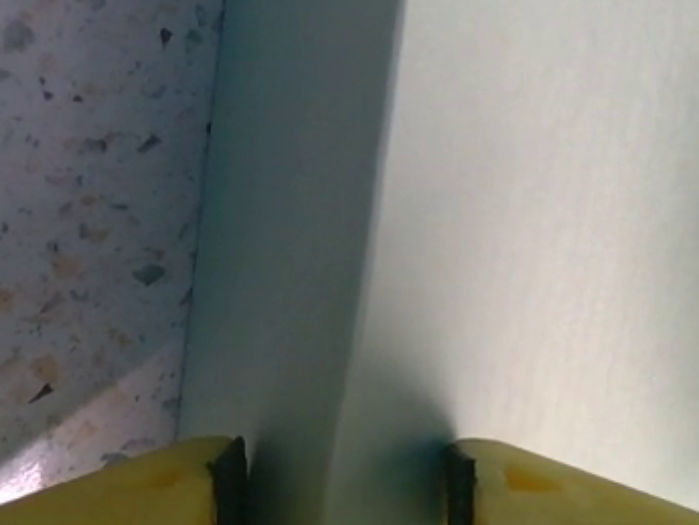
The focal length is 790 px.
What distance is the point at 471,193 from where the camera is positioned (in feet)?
0.286

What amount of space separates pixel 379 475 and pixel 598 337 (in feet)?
0.128

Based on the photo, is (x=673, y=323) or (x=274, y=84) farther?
(x=673, y=323)

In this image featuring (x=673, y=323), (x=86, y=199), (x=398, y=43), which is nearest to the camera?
(x=398, y=43)

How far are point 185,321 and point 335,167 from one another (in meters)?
0.040

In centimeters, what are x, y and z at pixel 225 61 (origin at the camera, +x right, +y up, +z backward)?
(-1.6, 2.7, -10.2)

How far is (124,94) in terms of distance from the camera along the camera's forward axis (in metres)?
0.098

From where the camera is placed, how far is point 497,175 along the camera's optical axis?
0.089 metres

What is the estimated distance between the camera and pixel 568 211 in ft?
0.324

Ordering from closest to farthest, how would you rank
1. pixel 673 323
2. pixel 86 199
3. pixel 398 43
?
pixel 398 43, pixel 86 199, pixel 673 323

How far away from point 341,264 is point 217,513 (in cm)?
2.8

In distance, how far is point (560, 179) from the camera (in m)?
0.096

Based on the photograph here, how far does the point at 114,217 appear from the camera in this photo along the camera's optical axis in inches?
3.98

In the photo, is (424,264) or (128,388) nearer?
(424,264)

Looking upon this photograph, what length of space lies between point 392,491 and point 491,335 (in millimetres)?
21

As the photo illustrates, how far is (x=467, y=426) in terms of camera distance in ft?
0.317

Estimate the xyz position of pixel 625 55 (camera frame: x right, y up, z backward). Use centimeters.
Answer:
(3.5, 2.6, -9.9)

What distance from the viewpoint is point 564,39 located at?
3.58 inches

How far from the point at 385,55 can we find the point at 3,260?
52 millimetres

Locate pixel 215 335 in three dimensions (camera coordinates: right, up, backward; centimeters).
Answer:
(-1.8, -0.9, -10.5)

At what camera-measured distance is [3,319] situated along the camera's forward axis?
0.095m

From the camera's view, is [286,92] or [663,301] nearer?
[286,92]

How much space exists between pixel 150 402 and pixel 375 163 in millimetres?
53
